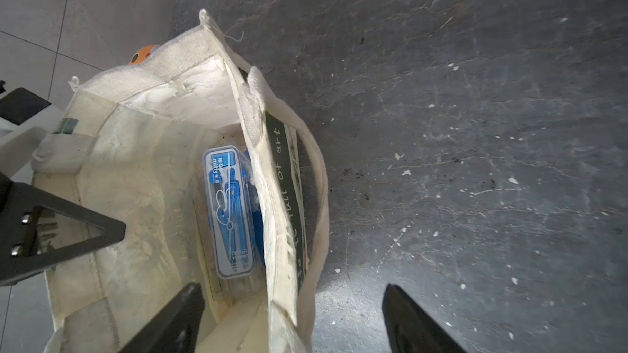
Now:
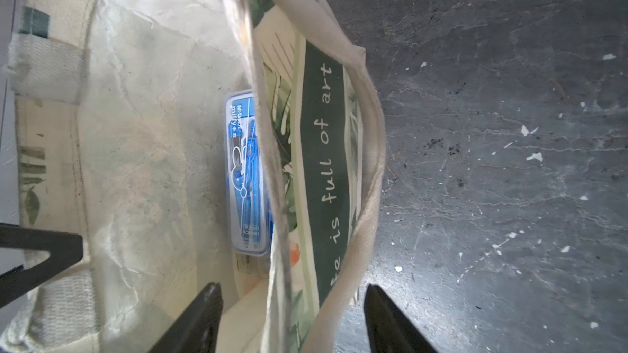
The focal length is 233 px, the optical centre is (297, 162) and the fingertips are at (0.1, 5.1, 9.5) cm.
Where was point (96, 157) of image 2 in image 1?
[96, 208]
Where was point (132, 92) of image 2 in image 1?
[120, 159]
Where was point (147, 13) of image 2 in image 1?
[152, 108]
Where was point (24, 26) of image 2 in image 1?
[58, 129]
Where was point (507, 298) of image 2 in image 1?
[409, 278]
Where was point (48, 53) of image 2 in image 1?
[69, 143]
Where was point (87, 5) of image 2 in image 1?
[108, 111]
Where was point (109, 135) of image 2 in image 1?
[104, 191]
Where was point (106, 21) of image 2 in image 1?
[117, 118]
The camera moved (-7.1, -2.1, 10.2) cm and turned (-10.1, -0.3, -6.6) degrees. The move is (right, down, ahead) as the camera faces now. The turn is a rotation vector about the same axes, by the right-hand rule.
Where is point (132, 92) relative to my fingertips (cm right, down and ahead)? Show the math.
Match in image 1: (120, 159)
Lens distortion: small, but non-square pixels can throw off triangulation
Depth ≈ 18.7 cm
Right of the camera ≈ -13.2 cm
Down from the camera ≈ -5.2 cm
From the fingertips = (right, down, depth) - fingertips = (-13.2, -5.2, 18.7) - (0.1, 5.1, 9.5) = (-13.3, -10.3, 9.2) cm
Between the fingers? no
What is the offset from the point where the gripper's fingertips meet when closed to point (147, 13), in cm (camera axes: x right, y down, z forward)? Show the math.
Match in image 1: (152, 108)
Lens distortion: small, but non-square pixels can throw off triangulation
Depth ≈ 16.8 cm
Right of the camera ≈ -10.9 cm
Down from the camera ≈ -10.0 cm
From the fingertips = (right, down, depth) - fingertips = (-10.9, -10.0, 16.8) - (0.1, 5.1, 9.5) = (-11.0, -15.1, 7.3) cm
Between the fingers? no
